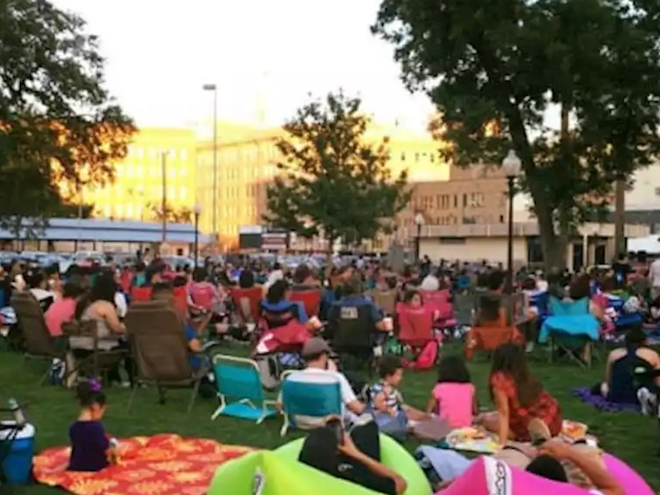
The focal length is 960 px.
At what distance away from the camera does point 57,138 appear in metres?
31.1

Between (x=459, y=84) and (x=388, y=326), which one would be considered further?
(x=459, y=84)

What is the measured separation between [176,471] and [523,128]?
2393 centimetres

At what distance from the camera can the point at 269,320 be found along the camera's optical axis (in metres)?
11.2

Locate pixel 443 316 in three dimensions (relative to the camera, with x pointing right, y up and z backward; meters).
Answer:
(1.78, -1.08, -14.91)

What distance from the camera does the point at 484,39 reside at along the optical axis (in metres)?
28.1

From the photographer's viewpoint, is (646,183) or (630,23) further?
(646,183)

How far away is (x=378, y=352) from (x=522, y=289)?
653cm

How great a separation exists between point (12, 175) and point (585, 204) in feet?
59.9

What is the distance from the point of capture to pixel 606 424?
9.12m

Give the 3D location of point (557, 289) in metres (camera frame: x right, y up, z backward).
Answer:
(3.69, -0.68, -15.47)

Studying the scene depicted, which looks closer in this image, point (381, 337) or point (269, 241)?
point (381, 337)

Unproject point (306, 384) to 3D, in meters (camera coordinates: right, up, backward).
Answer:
(-0.19, -1.10, -7.63)

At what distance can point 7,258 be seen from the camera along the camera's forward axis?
47.4 meters

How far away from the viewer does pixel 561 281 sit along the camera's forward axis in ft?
70.2

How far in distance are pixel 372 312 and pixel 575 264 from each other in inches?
1696

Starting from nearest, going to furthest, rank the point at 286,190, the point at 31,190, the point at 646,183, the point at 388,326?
the point at 388,326, the point at 31,190, the point at 286,190, the point at 646,183

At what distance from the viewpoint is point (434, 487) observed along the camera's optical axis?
20.0 feet

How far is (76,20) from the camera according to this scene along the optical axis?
31.5m

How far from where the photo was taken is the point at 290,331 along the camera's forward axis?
424 inches

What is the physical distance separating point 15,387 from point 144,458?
438cm

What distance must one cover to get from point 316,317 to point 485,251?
162 ft

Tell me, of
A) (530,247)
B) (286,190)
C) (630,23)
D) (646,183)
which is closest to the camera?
(630,23)
